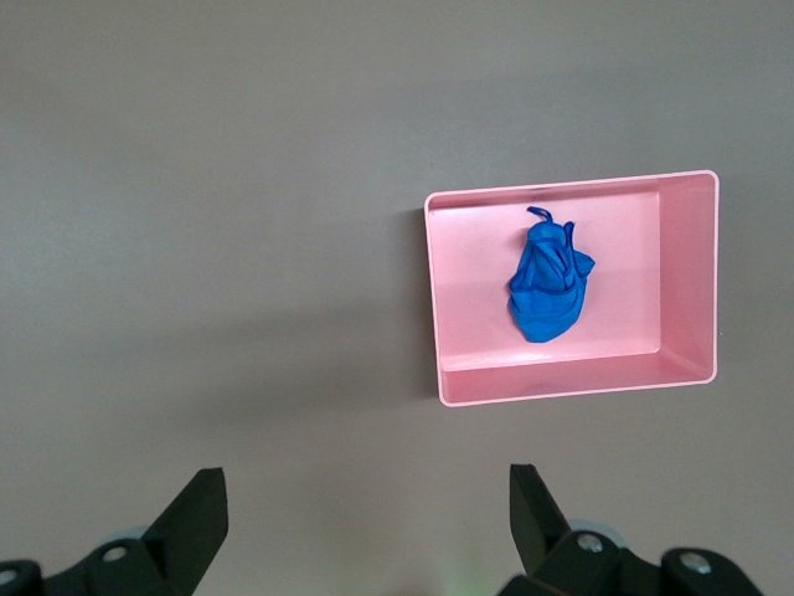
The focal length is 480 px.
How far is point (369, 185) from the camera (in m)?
0.610
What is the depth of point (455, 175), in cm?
60.9
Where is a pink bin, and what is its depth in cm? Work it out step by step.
Position in the image: (691, 286)
Edge pixels: (432, 300), (716, 277)
Apparent span = √((716 - 432)² + (300 - 277)²) = 285 px
True span ≈ 33.4 cm
Distance = focal length × true span / apparent span = 480 × 33.4 / 285 = 56.3 cm
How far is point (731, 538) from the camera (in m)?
0.693
